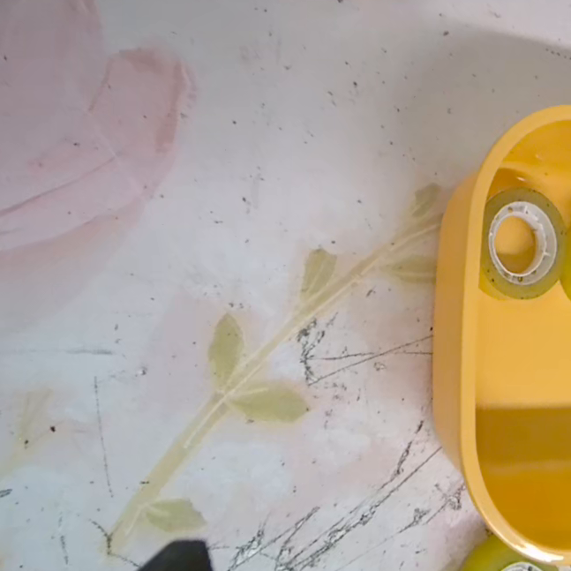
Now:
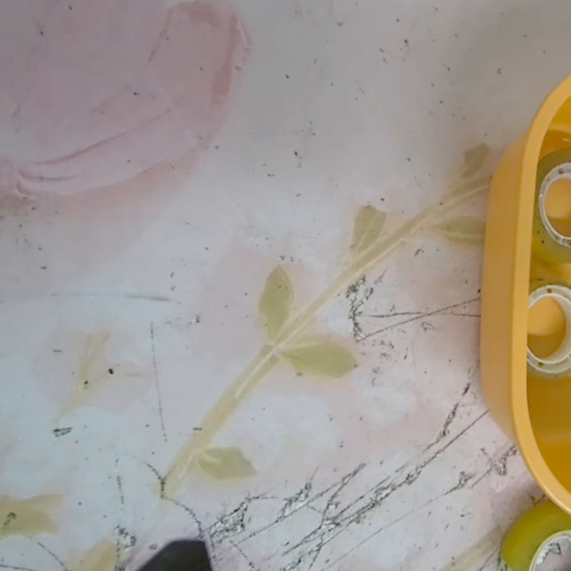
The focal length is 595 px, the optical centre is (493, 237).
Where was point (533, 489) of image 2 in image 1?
[484, 523]
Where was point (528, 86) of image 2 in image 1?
[477, 125]
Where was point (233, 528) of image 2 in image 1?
out of view
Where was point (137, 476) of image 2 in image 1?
[82, 534]
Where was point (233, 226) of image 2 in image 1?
[180, 275]
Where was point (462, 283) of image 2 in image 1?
[414, 322]
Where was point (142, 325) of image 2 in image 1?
[85, 380]
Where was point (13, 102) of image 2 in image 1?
out of view
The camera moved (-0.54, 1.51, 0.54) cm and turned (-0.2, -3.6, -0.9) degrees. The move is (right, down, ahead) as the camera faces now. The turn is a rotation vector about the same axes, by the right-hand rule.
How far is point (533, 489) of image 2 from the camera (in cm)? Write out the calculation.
Same point in image 1: (484, 523)
Lens distortion: small, but non-square pixels can throw off triangulation
Depth ≈ 26.8 cm
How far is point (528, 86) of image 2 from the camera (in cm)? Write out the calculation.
Same point in image 1: (477, 125)
Lens distortion: small, but non-square pixels can throw off triangulation
Depth ≈ 28.0 cm
